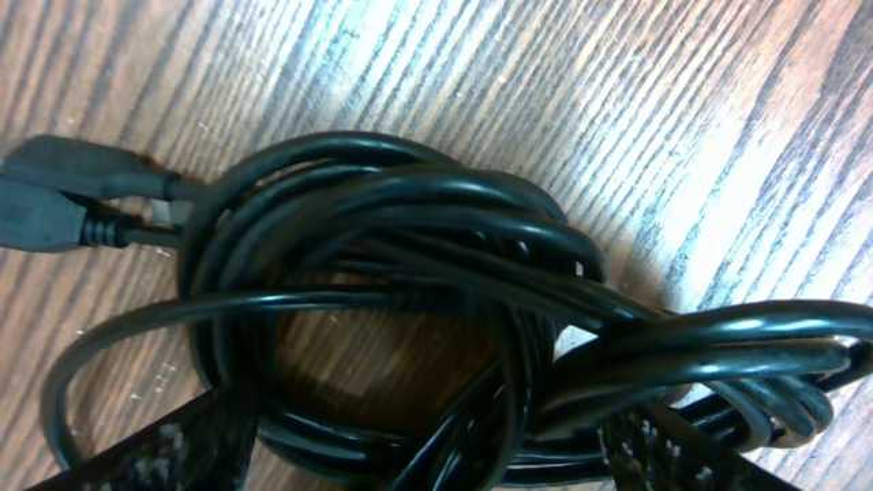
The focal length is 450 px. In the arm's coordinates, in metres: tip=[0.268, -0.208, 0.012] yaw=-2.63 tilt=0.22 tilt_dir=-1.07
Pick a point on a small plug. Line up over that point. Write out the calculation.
Small plug: at (79, 168)
Spot straight below the gripper: (434, 356)
Gap right in the picture ≈ -0.080 m
Gap up in the picture ≈ 0.048 m
Picture right, in the arm's axes = (cos(yaw), sin(yaw)) = (cos(-2.63), sin(-2.63)) = (-0.872, -0.490)
Picture up, in the arm's axes = (-sin(yaw), cos(yaw)) = (0.490, -0.872)
Move = gap right × picture right + gap up × picture up = -0.080 × (-0.872, -0.490) + 0.048 × (0.490, -0.872) = (0.093, -0.003) m
Target = tip + move = (0.268, -0.208) + (0.093, -0.003) = (0.361, -0.211) m
Length of the move = √(0.093² + (-0.003)²) = 0.093 m
Lined up already (within 0.02 m)? 0.093 ≥ 0.02, so no
